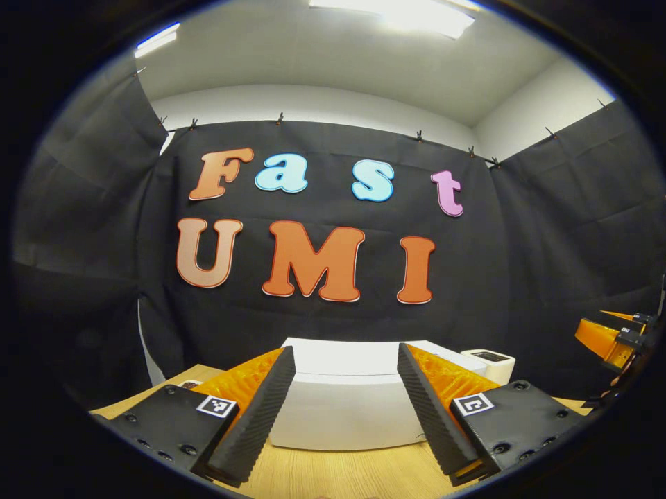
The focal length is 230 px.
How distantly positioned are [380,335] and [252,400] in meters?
0.769

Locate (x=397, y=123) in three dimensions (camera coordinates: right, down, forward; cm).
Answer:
(63.2, -143.9, 181.1)

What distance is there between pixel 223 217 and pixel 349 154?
25.90 inches

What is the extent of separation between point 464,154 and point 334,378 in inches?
57.42

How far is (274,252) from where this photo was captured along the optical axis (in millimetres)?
790

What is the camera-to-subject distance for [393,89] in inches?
68.95

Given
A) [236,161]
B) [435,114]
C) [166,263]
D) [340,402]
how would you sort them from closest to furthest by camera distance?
[340,402] → [166,263] → [236,161] → [435,114]

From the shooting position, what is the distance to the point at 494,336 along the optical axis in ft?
2.515

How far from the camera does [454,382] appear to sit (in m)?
0.085

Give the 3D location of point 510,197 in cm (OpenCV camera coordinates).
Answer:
(102.1, -34.8, 95.0)

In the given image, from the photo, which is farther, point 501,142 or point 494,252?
point 501,142

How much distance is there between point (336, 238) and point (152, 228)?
81.6 centimetres

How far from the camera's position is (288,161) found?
910 millimetres

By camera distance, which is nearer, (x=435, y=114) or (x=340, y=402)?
(x=340, y=402)

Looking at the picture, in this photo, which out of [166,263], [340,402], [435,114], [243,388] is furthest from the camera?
[435,114]

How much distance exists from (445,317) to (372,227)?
51.7 centimetres

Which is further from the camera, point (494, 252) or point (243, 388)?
point (494, 252)

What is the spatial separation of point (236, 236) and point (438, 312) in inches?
33.80

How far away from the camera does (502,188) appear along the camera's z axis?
1010mm

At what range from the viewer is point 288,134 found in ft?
3.214

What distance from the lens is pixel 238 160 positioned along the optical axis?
0.872 metres

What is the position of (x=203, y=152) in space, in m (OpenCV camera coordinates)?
(-0.631, -0.537, 0.846)

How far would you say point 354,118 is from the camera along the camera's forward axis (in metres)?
1.740
